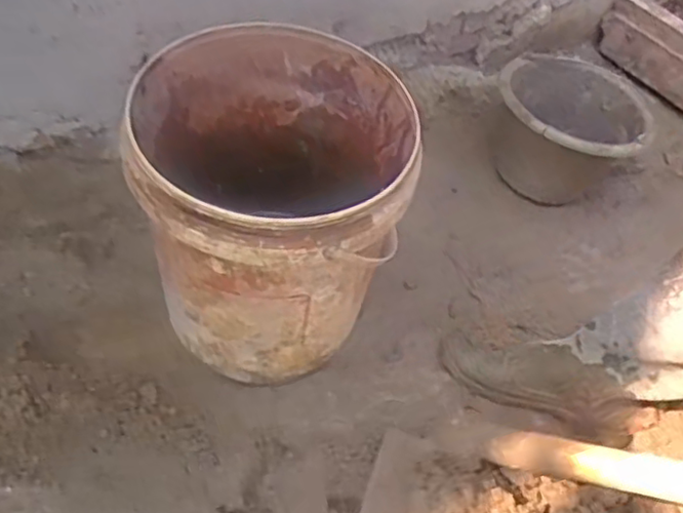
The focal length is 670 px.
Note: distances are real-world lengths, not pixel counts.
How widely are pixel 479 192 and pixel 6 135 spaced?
0.743 m

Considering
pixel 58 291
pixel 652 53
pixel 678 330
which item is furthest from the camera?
pixel 652 53

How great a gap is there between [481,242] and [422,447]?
0.415 m

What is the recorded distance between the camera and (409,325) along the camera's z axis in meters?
0.975

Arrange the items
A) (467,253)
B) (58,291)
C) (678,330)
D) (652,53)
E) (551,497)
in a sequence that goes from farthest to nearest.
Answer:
(652,53)
(467,253)
(58,291)
(551,497)
(678,330)

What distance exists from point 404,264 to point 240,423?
1.125ft

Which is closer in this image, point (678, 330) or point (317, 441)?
point (678, 330)

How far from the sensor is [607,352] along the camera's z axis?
0.807 metres

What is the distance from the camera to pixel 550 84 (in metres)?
1.182

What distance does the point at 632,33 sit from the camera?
1.291m

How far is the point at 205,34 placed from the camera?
0.751 meters

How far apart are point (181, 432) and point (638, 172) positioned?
0.911m

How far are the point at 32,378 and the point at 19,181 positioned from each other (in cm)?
31.4

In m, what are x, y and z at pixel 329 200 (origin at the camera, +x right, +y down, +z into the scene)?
(-0.016, -0.075, 0.905)

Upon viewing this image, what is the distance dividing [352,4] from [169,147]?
1.357ft

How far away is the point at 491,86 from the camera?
1255 mm

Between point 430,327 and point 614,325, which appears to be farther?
point 430,327

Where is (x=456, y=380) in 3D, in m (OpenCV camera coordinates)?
(0.159, 0.170, 0.929)

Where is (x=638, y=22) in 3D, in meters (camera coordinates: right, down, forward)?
(0.573, -0.452, 1.300)

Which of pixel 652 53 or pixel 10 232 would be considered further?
pixel 652 53

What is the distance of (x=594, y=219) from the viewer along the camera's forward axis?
1152 mm

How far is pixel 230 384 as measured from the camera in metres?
0.891

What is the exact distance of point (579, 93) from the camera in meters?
1.184
